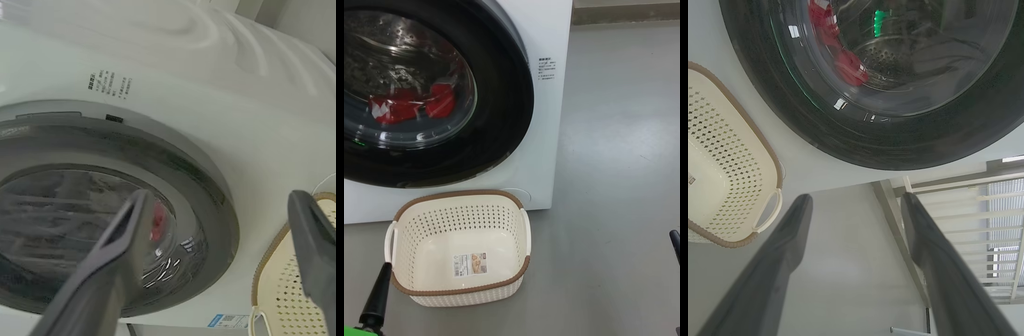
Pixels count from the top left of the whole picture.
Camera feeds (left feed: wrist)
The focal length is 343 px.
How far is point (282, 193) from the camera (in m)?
0.552
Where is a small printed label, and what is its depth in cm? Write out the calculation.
Location: (106, 84)
Edges: (90, 77), (129, 89)
Size in pixels = sqrt((129 - 90)^2 + (89 - 77)^2) = 41 px
Real size: about 4.6 cm
Depth = focal length * real size / size in pixels = 343 * 4.6 / 41 = 38.5 cm
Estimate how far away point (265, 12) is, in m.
1.143
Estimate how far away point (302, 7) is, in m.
1.025
